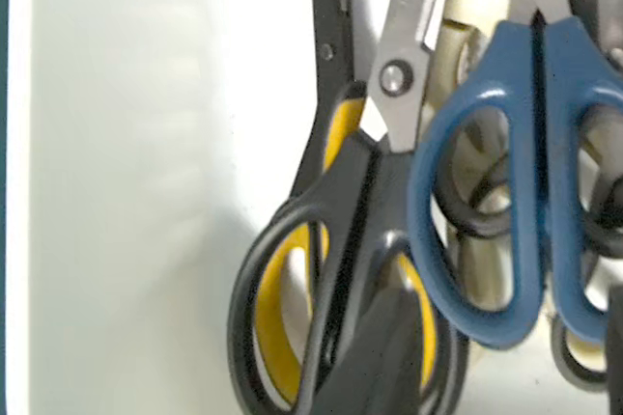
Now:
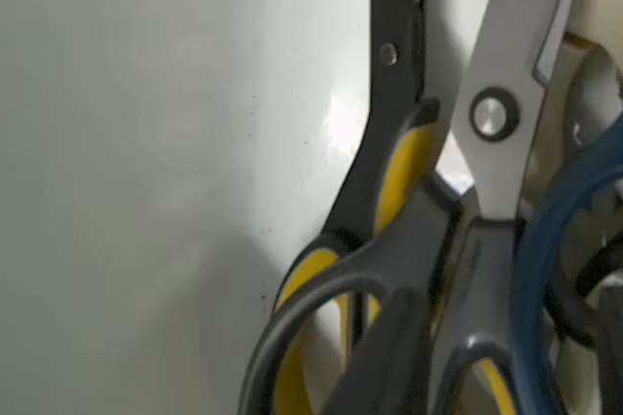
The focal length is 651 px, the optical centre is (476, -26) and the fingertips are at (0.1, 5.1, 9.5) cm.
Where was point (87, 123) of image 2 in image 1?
[106, 118]
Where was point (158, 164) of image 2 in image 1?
[164, 153]
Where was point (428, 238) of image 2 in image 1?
[356, 171]
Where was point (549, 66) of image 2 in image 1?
[432, 40]
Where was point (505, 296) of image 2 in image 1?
[408, 201]
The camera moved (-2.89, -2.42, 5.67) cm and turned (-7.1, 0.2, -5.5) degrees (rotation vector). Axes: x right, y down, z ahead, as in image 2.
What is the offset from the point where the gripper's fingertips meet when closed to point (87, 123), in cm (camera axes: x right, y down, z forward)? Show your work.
Match in image 1: (106, 118)
Lens distortion: small
Without the rotation = (106, 118) rotated by (7.1, -0.2, 5.5) degrees = (101, 0)
Parallax in y = 0 - 123 = -123 px
Pixels from centre = 0 - (-26) = 26 px
Depth = (focal length × move down - pixels from centre × move ahead) / parallax = (651 × (-2.42) - 26 × 5.67) / (-123) = (-1575.42 - 147.42) / (-123) = -1722.84 / (-123) = 14.0 cm
Right of the camera ≈ -8.4 cm
Down from the camera ≈ 3.0 cm
From the fingertips = (right, down, depth) - fingertips = (-8.4, 3.0, 14.0) - (0.1, 5.1, 9.5) = (-8.5, -2.1, 4.5) cm
Would closing now pinch that exact spot? no
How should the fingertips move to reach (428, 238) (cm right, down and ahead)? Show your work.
Match in image 1: (356, 171)
Lens distortion: small
Without the rotation = (356, 171) rotated by (7.1, -0.2, 5.5) degrees = (343, 74)
Parallax in y = 74 - 238 = -164 px
Pixels from centre = 74 - (-26) = 100 px
Depth = (focal length × move down - pixels from centre × move ahead) / parallax = (651 × (-2.42) - 100 × 5.67) / (-164) = (-1575.42 - 567) / (-164) = -2142.42 / (-164) = 13.1 cm
Right of the camera ≈ -1.0 cm
Down from the camera ≈ 5.0 cm
From the fingertips = (right, down, depth) - fingertips = (-1.0, 5.0, 13.1) - (0.1, 5.1, 9.5) = (-1.1, -0.1, 3.6) cm
Would closing now pinch that exact spot? no
